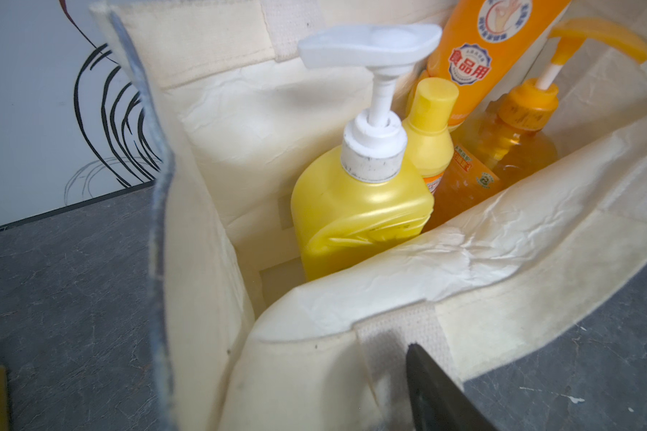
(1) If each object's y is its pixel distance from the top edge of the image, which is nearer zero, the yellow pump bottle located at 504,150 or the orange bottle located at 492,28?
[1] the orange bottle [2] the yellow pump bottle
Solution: [1] the orange bottle
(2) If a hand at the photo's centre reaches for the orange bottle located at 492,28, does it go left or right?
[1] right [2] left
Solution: [1] right
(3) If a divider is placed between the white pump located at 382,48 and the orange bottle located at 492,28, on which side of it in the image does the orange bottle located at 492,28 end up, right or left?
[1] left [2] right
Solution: [2] right
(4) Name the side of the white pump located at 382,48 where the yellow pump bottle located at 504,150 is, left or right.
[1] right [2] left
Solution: [1] right
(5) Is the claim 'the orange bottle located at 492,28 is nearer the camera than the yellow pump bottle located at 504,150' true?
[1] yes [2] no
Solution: [1] yes
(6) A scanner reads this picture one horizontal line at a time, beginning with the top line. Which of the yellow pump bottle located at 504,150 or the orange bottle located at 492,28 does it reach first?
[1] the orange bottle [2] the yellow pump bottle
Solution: [1] the orange bottle
